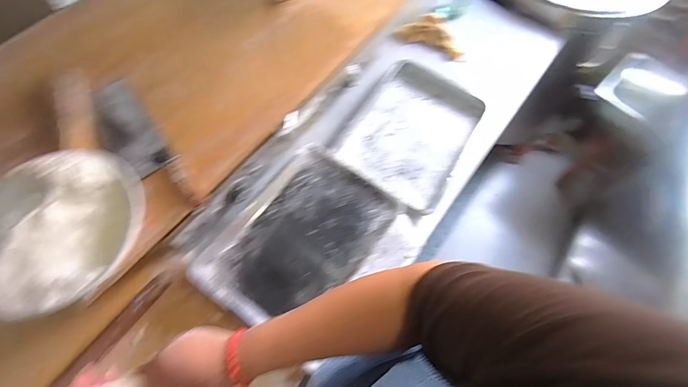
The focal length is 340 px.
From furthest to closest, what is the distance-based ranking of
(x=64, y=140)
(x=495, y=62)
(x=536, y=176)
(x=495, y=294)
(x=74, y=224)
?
1. (x=536, y=176)
2. (x=495, y=62)
3. (x=64, y=140)
4. (x=74, y=224)
5. (x=495, y=294)

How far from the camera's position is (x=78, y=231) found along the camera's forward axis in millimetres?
434

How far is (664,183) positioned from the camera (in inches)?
50.43

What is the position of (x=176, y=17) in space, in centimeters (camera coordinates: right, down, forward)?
(-34.1, -35.9, 69.0)

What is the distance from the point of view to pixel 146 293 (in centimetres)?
61.4

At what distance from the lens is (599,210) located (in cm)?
154.9

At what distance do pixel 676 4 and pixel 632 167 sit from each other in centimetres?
59.0

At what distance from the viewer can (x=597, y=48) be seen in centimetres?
120.1

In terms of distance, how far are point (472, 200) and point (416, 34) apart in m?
0.923

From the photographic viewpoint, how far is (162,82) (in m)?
0.641

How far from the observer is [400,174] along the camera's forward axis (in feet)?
2.651

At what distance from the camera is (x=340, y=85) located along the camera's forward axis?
826 millimetres

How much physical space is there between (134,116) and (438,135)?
65.6cm

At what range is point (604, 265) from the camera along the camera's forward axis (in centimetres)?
136.9

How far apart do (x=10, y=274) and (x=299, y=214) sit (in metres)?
0.399

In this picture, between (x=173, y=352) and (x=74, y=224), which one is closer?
(x=173, y=352)

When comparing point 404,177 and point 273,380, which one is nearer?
point 273,380

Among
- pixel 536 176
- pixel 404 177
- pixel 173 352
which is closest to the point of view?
pixel 173 352

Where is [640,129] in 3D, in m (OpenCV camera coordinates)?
(1.063, -0.229, 1.212)

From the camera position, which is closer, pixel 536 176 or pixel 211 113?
pixel 211 113

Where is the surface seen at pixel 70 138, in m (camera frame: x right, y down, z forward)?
(-0.435, -0.088, 0.538)

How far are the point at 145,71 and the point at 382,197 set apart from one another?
20.16 inches

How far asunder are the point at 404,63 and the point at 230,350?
78.6cm
